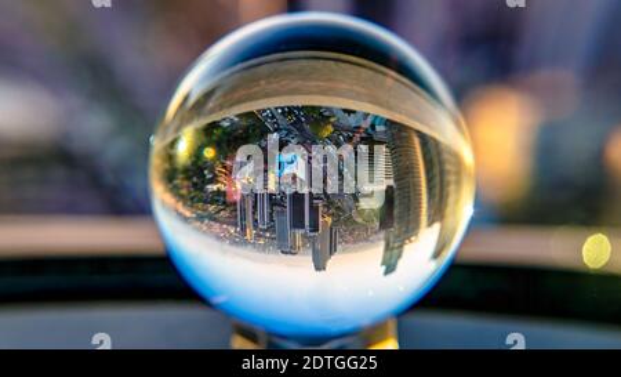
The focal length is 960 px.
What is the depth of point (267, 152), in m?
0.22
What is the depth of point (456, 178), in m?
0.23
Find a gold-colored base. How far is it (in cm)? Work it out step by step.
Location: (342, 343)
Opposite edges: (231, 340), (396, 337)
Size in the image = √((396 − 231)² + (340 − 337)²) = 165 px
Real size ≈ 4.4 cm
Distance from the camera = focal length × real size / size in the image = 960 × 4.4 / 165 = 25.6 cm
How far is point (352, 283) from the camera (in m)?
0.22
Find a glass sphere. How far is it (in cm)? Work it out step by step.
Location: (311, 176)
Opposite edges: (258, 24), (363, 325)
Size in the image = √((363 − 258)² + (325 − 24)²) = 319 px
Real size ≈ 7.4 cm
Distance from the camera = focal length × real size / size in the image = 960 × 7.4 / 319 = 22.3 cm
